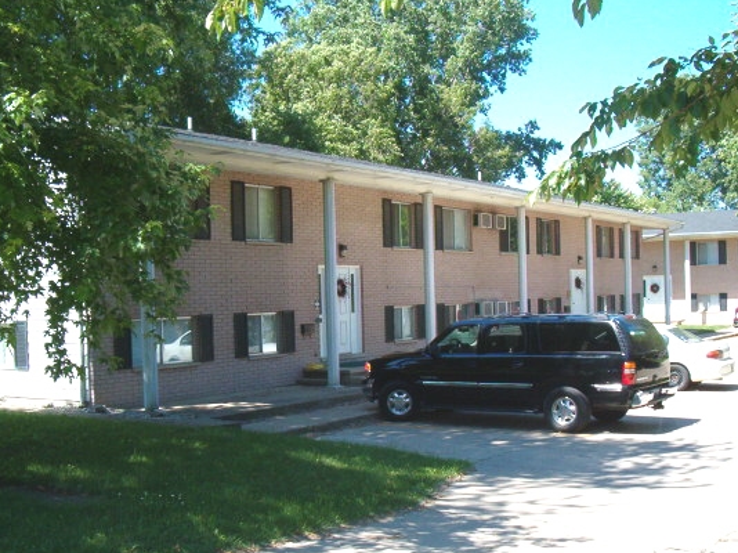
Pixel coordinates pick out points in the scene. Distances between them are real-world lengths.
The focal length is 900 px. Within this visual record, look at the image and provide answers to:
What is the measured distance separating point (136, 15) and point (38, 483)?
5388 millimetres

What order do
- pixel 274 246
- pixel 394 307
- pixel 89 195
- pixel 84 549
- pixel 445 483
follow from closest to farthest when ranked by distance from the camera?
pixel 84 549 → pixel 89 195 → pixel 445 483 → pixel 274 246 → pixel 394 307

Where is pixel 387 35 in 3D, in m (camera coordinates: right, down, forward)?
(1.01, -12.95, 48.52)

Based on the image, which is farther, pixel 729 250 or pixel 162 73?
pixel 729 250

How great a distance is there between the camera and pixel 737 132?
21.3 feet

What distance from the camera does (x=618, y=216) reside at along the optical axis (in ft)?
110

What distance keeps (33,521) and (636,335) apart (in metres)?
9.35

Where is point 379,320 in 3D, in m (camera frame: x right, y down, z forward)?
(0.26, 1.09, 22.48)

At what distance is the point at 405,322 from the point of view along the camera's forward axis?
2358 centimetres

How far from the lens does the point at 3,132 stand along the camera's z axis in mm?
7148

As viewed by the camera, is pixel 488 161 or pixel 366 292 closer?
pixel 366 292

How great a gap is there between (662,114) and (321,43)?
4638 centimetres

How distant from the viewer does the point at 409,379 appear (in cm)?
1532

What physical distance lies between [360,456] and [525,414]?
4562mm

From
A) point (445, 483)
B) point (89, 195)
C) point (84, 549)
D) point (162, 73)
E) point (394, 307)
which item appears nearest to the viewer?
point (84, 549)

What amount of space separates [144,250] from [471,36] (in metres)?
45.3

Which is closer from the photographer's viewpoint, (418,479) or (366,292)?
(418,479)

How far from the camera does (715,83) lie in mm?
6069

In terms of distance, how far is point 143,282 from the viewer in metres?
9.09

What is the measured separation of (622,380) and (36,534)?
28.8ft

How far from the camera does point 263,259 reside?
19137mm

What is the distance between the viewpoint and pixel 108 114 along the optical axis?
9.38 m

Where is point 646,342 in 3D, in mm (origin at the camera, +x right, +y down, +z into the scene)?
(4365, 1034, 14063)
